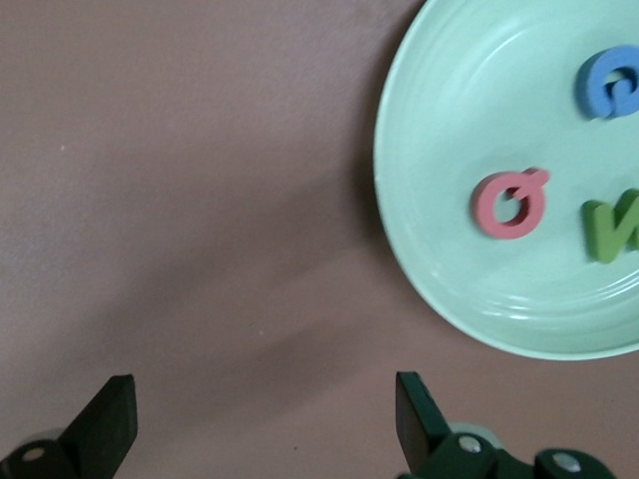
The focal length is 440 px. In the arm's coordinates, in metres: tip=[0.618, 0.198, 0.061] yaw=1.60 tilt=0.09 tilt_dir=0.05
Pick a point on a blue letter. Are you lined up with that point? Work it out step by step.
Blue letter: pixel (614, 82)
Spot straight below the gripper: (272, 310)
Gap right in the picture ≈ 0.159 m
Gap up in the picture ≈ 0.110 m
Picture right, in the arm's axes = (cos(yaw), sin(yaw)) = (cos(1.60), sin(1.60)) = (-0.029, 1.000)
Picture up, in the arm's axes = (-sin(yaw), cos(yaw)) = (-1.000, -0.029)
Move = gap right * picture right + gap up * picture up = 0.159 * (-0.029, 1.000) + 0.110 * (-1.000, -0.029) = (-0.115, 0.156) m
Target = tip + move = (0.618, 0.198) + (-0.115, 0.156) = (0.503, 0.354) m
Distance to move = sqrt((-0.115)^2 + 0.156^2) = 0.194 m
Lined up (within 0.02 m)? 0.194 >= 0.02, so no
